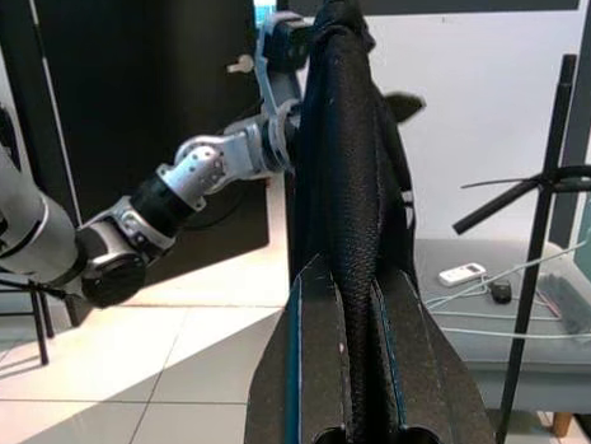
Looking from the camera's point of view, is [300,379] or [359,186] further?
[359,186]

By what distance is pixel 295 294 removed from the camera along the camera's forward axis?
84mm

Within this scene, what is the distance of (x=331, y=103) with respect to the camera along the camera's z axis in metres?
0.114

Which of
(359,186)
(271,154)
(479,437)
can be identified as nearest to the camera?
(479,437)

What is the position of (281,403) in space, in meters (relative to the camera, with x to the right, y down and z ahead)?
(-0.002, 0.024, 0.069)

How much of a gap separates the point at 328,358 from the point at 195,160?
17.44 inches

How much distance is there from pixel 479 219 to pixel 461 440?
691 millimetres

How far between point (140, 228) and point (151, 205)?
0.080 ft

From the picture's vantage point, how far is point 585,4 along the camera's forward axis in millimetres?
1168

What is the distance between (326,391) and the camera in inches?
2.70

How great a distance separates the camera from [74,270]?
456mm

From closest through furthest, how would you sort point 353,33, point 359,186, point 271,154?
point 359,186 → point 353,33 → point 271,154

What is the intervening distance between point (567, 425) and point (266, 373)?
4.508 feet

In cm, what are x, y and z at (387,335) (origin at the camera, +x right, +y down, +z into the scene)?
(1.3, 1.6, 7.6)

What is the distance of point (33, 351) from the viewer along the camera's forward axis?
1.540 m

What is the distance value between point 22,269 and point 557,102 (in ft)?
2.251

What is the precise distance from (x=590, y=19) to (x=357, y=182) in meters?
1.361

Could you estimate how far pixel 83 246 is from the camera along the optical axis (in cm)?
46.5

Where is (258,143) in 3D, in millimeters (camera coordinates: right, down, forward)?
(-35, -76, 486)

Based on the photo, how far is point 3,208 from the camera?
0.371 metres

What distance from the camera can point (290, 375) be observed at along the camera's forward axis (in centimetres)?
7.0

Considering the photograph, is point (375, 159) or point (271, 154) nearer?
point (375, 159)

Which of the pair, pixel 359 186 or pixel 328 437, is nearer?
pixel 328 437
